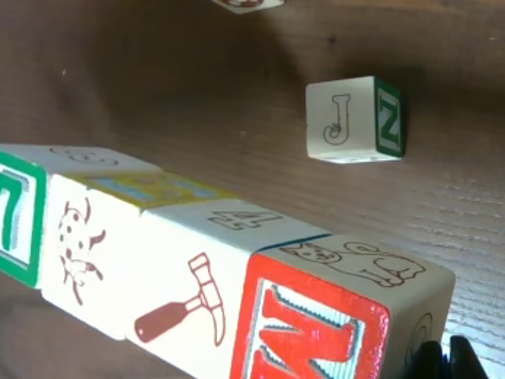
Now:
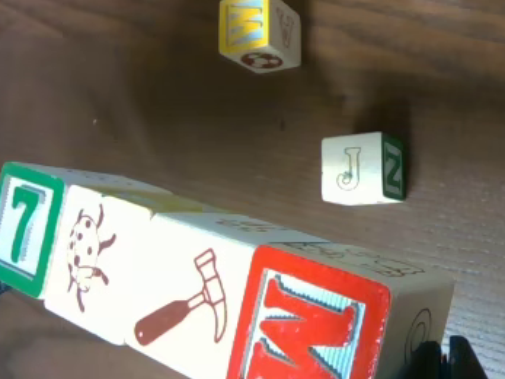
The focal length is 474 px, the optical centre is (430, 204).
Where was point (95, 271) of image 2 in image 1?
moved
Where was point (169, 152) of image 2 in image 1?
[144, 106]
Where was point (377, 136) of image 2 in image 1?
[369, 81]
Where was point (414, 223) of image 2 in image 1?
[414, 184]
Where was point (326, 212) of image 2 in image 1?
[315, 171]
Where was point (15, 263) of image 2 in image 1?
moved
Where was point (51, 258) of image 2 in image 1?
moved
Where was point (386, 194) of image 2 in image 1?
[381, 150]
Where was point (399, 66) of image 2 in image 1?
[396, 0]
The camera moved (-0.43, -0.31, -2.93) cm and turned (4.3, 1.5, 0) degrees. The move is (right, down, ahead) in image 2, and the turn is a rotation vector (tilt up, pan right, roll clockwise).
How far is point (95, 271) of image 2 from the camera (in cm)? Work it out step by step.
In image 1: it moved, so can't triangulate
Depth by eye ~ 10.1 cm
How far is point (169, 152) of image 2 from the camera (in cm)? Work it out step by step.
In image 1: (144, 106)
Lens distortion: small
With the camera's turn undone = (144, 106) rotated by (-4.3, -1.5, 0) degrees = (131, 141)
Shift in x = 131 - 169 = -38 px
Pixels from centre = 131 - 430 = -299 px
Depth = (focal length * move right - pixels from centre * move ahead) / shift = (474 * (-0.43) - (-299) * (-2.93)) / (-38) = (-203.82 - 876.07) / (-38) = -1079.89 / (-38) = 28.4 cm
